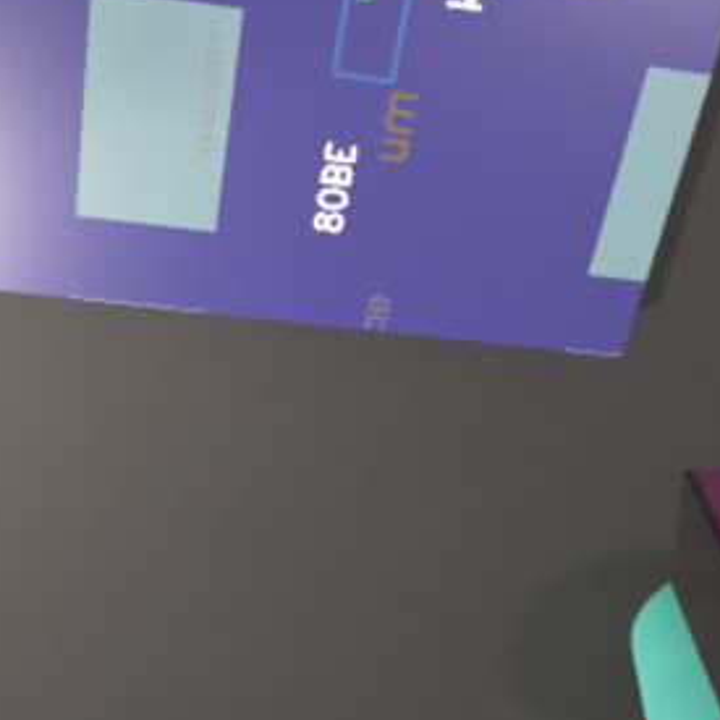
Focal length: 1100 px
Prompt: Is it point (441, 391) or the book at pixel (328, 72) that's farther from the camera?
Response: Point (441, 391), it's more distant.

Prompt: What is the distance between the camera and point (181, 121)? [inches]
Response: Close to 11.3 in.

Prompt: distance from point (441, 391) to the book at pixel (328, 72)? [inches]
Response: Around 4.8 in.

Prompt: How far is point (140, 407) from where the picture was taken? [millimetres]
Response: Maybe 359 mm.

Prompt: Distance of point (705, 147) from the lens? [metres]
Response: It's about 0.326 m away.

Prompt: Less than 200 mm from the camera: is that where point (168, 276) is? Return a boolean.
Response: false

